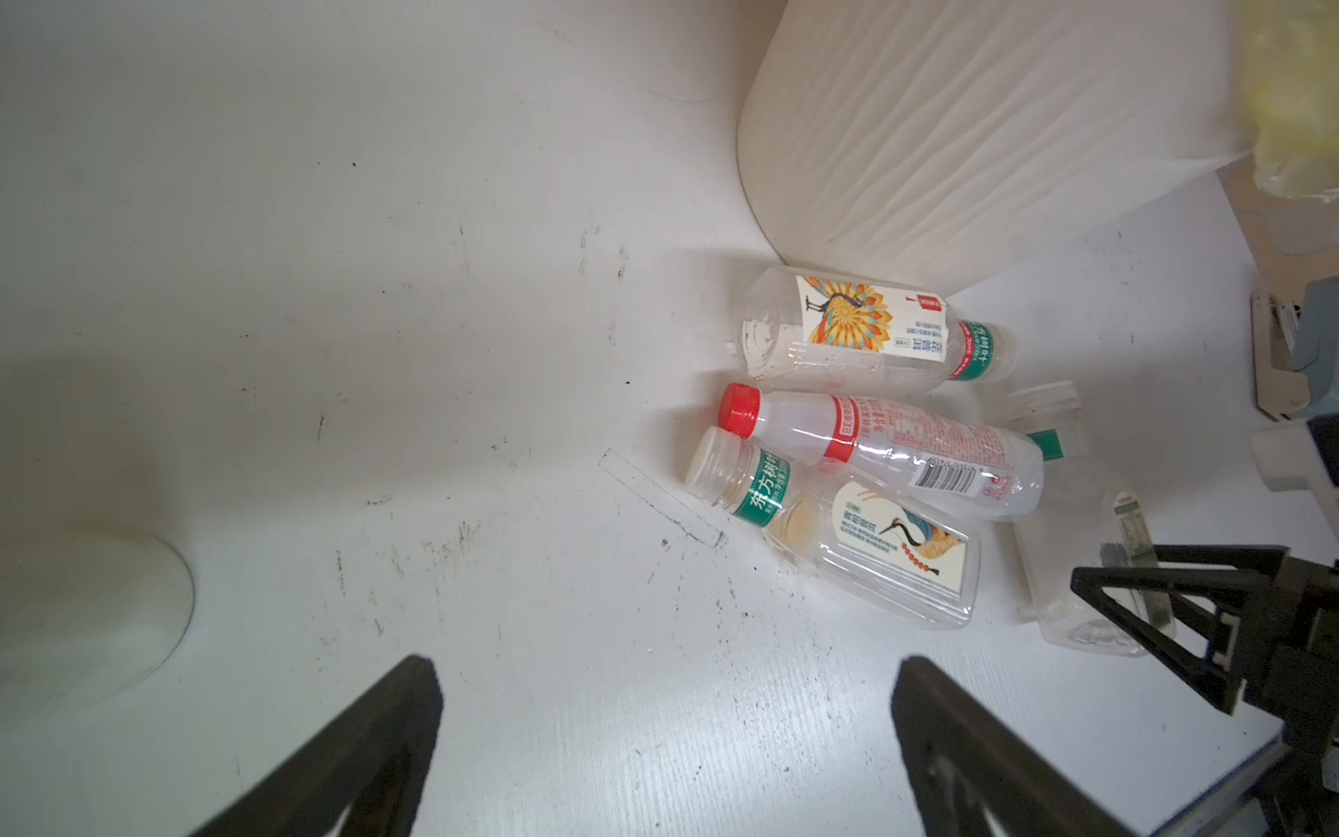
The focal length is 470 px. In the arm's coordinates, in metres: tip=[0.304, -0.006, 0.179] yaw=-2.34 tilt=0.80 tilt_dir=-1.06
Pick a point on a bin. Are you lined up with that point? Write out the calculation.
Bin: pixel (978, 130)
Where the gripper would land if lowered vertically: (571, 617)
Error right in the image ≈ 0.153 m
Error up in the image ≈ 0.197 m
Image right, in the arm's axes = (cos(yaw), sin(yaw)) = (cos(-2.34), sin(-2.34)) = (-0.696, -0.718)
Image up, in the arm's axes = (-sin(yaw), cos(yaw)) = (0.718, -0.696)
Move = error right × image right + error up × image up = 0.153 × (-0.696, -0.718) + 0.197 × (0.718, -0.696) = (0.035, -0.247) m
Goal = tip + move = (0.304, -0.006) + (0.035, -0.247) = (0.339, -0.253) m
Length of the move = √(0.035² + (-0.247)²) = 0.249 m
Lined up (within 0.02 m)? 0.249 ≥ 0.02, so no
